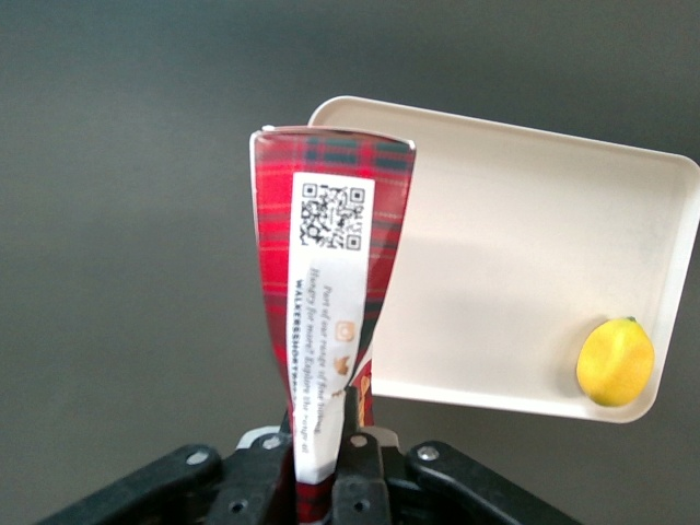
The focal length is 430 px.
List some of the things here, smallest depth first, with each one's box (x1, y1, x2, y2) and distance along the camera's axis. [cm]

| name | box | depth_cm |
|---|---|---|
| yellow lemon | [576, 317, 654, 407] | 38.4 |
| white plastic tray | [310, 97, 700, 422] | 40.6 |

